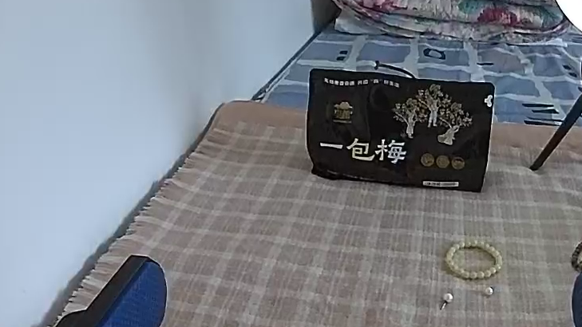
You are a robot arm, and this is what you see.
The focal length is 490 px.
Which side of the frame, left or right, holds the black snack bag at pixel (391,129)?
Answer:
Right.
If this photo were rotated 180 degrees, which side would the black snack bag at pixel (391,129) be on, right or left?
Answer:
Left.
